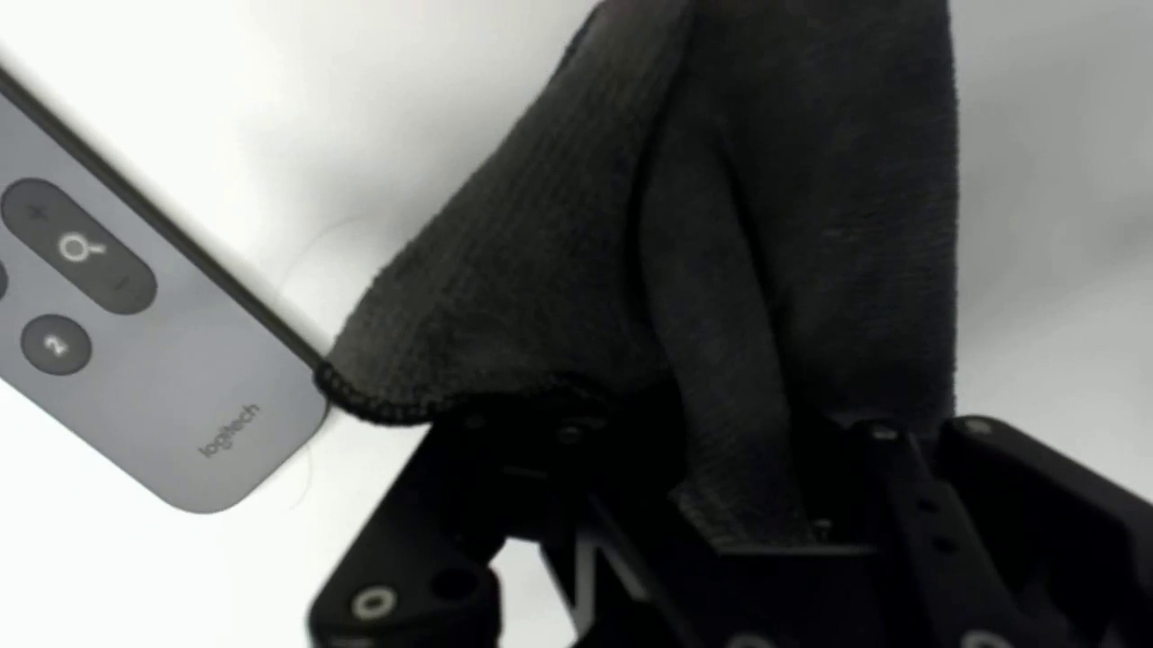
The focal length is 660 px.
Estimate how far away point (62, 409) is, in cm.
14.3
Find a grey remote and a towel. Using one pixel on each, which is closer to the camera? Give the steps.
Grey remote: at (179, 360), depth ≈ 14.3 cm
Towel: at (558, 271), depth ≈ 11.5 cm
Compare the depths: 11.5 < 14.3
Closer: towel
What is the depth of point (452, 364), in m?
0.12
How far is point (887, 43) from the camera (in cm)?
11.2
